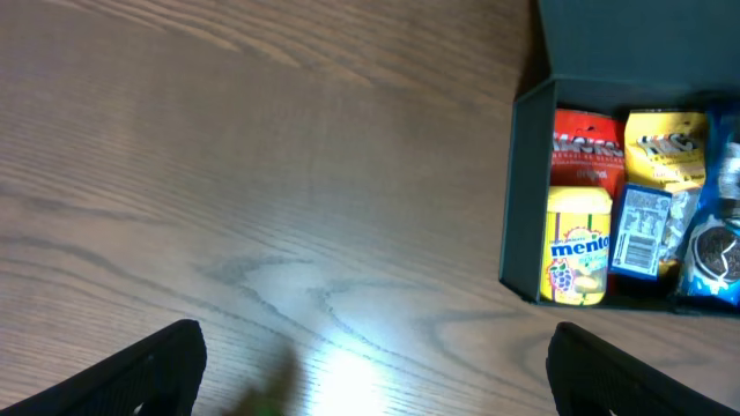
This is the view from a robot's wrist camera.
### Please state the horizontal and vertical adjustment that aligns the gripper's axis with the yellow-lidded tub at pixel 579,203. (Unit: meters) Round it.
The in-plane displacement from the gripper axis to the yellow-lidded tub at pixel 579,203 amounts to 0.16 meters to the right and 0.05 meters down.

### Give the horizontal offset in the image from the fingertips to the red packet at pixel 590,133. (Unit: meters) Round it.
The left-right offset of the red packet at pixel 590,133 with respect to the end effector is 0.20 meters to the right.

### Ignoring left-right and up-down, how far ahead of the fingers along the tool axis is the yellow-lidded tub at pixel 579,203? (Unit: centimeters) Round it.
The forward offset of the yellow-lidded tub at pixel 579,203 from the gripper's fingertips along the tool axis is 19 centimeters.

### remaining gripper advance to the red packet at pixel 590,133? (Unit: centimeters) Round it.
The remaining forward travel before the fingers are even with the red packet at pixel 590,133 is 27 centimeters.

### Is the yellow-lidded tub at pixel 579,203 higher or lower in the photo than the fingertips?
The yellow-lidded tub at pixel 579,203 is higher in the photo.

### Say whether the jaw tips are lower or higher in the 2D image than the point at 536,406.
In the 2D image, the jaw tips appear higher than the point at 536,406.

